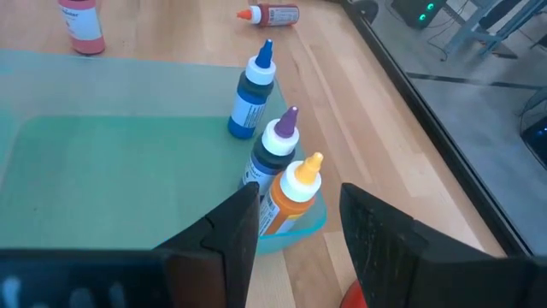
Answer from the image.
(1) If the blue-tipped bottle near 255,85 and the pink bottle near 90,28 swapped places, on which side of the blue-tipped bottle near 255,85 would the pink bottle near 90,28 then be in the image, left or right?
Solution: Right
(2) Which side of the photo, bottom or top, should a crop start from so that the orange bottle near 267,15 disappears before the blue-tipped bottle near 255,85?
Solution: Top
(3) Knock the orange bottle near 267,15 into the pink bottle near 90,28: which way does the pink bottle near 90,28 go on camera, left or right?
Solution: Left
